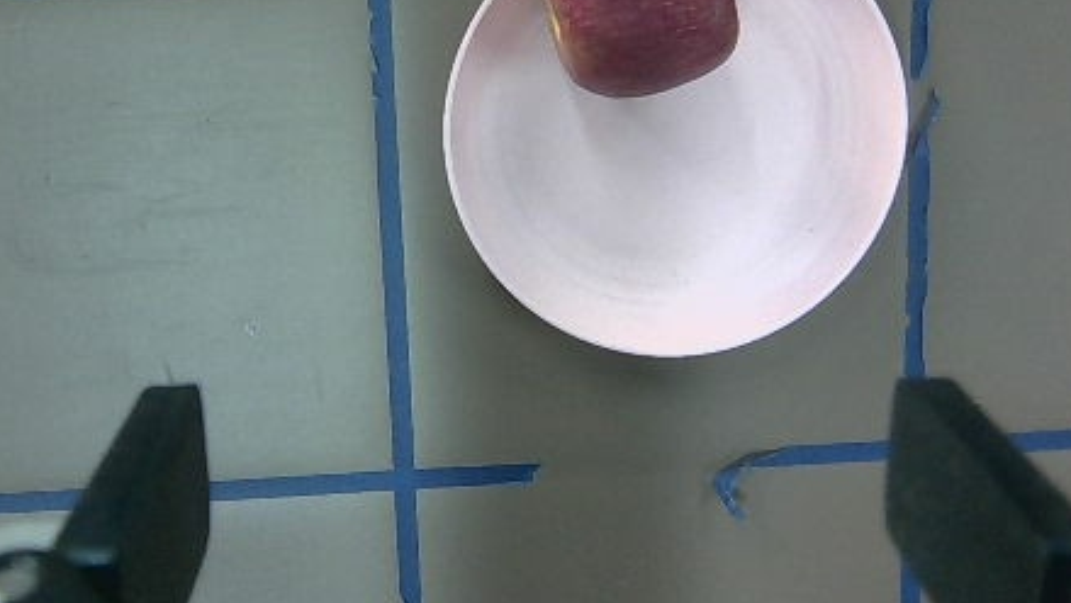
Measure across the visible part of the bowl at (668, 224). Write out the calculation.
Actual size ≈ 19.6 cm
Opposite edges: (445, 167), (904, 89)
Size in pixels = √((904 - 445)² + (167 - 89)²) = 466 px
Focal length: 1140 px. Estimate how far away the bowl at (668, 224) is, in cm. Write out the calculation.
Depth = focal length × actual size / size in pixels = 1140 × 19.6 / 466 = 47.9 cm
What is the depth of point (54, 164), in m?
0.502
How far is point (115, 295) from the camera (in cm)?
51.2
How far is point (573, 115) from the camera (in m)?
0.499
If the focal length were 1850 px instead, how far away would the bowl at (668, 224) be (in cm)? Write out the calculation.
Depth = focal length × actual size / size in pixels = 1850 × 19.6 / 466 = 77.8 cm
